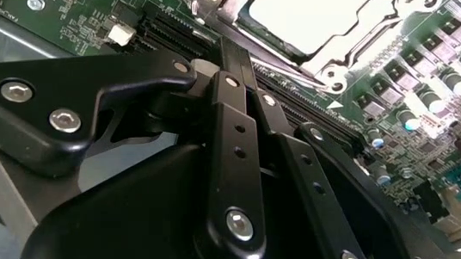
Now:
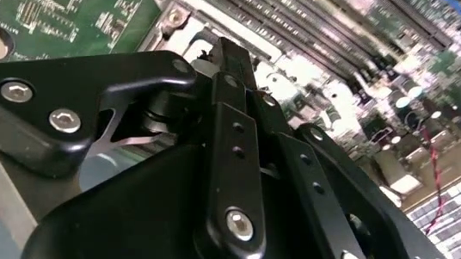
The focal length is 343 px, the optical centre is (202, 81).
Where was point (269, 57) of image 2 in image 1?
out of view
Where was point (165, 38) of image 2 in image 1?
out of view
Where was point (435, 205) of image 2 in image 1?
out of view
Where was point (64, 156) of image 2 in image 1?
on the gripper
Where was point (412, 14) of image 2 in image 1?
out of view
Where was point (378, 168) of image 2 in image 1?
out of view
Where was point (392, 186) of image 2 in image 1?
out of view
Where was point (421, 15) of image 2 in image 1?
out of view
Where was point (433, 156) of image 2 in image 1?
out of view
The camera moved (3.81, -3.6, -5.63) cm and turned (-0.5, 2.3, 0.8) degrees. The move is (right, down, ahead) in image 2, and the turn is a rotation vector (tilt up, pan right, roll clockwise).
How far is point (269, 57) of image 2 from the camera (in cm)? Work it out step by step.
In image 1: out of view, so can't triangulate
Estimated depth ~ 19.9 cm
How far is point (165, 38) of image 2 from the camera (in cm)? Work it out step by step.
In image 1: out of view, so can't triangulate
Estimated depth ~ 19.0 cm
